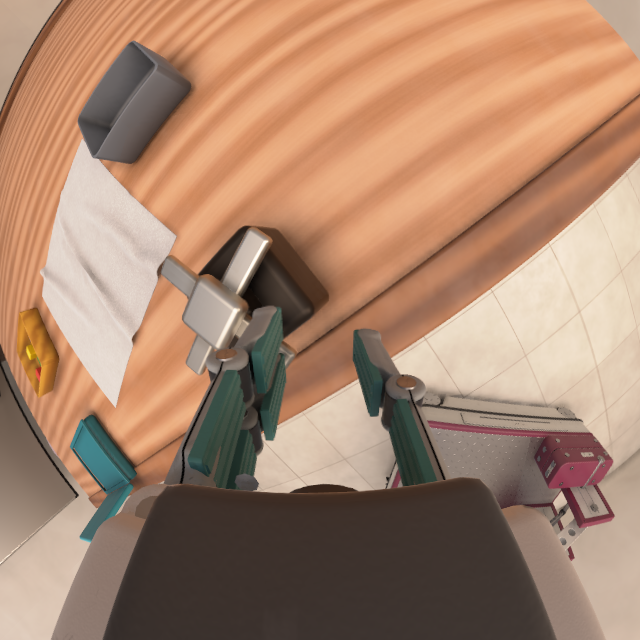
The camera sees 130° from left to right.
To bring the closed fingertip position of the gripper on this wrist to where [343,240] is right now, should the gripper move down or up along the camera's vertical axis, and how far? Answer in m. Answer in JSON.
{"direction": "up", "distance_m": 0.085}

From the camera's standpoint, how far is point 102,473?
0.430 metres

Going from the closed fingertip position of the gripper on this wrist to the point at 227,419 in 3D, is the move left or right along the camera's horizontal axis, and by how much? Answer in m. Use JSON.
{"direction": "left", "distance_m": 0.024}

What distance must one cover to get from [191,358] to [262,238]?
9.8 centimetres

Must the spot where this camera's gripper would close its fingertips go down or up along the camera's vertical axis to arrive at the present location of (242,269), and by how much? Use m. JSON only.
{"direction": "up", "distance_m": 0.049}

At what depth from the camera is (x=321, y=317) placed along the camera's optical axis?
0.244m

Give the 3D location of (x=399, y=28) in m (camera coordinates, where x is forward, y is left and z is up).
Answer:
(0.152, -0.073, 0.268)

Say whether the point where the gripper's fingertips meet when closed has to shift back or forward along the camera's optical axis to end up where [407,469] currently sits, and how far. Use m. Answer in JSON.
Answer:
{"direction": "back", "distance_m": 0.061}

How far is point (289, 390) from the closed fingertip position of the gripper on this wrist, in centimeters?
14.3

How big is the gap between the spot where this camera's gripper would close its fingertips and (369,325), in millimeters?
106

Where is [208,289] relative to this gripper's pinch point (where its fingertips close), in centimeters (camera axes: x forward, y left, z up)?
(1.9, 6.2, 3.7)

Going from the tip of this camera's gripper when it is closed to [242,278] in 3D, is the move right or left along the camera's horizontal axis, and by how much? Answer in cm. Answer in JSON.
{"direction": "left", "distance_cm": 4.4}

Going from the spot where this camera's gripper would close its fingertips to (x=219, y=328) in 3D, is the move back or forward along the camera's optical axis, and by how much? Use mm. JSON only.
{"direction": "forward", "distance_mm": 23}

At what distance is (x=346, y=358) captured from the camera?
0.240 metres

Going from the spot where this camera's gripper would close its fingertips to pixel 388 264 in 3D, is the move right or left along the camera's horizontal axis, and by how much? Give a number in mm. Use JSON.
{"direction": "right", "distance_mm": 55}

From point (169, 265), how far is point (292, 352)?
0.329ft

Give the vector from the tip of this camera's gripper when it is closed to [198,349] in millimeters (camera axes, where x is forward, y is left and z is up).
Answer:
(47, 81, 0)

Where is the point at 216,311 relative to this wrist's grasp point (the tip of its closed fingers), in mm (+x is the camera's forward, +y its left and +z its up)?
(21, 58, 25)

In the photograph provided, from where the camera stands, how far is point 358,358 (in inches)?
5.17

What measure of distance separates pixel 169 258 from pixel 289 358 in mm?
104
